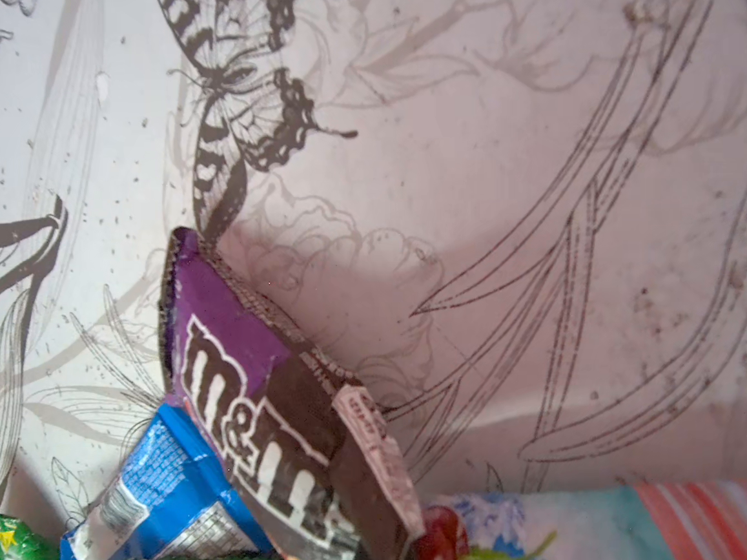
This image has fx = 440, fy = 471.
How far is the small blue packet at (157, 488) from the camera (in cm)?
16.3
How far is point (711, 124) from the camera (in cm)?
8.4
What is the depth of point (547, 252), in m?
0.10
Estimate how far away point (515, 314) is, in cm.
10.8
